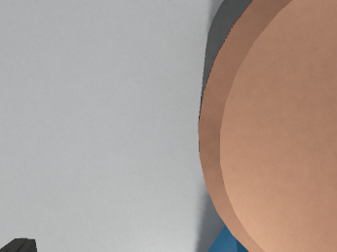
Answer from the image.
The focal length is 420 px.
### Of the spot at pixel (40, 26) and the spot at pixel (115, 251), which has the smaller depth?
the spot at pixel (40, 26)

### how about the spot at pixel (127, 141), is it farther than 500 millimeters from the camera
(yes/no)
no

### how far away is the spot at pixel (154, 50) from the camera in this shot
Answer in mm.
182 millimeters

